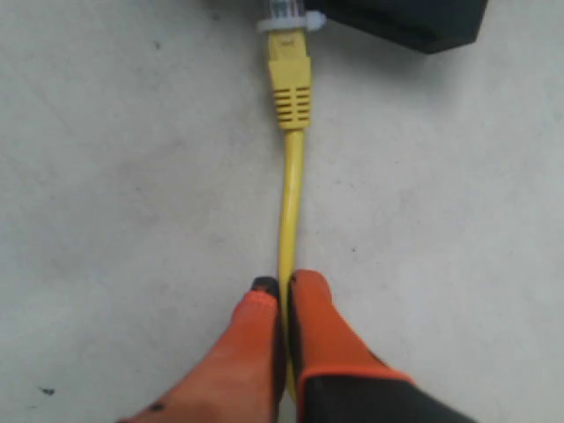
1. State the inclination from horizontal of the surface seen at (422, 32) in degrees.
78
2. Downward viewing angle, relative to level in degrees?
74
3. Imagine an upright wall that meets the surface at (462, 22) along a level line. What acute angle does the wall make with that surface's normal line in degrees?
13
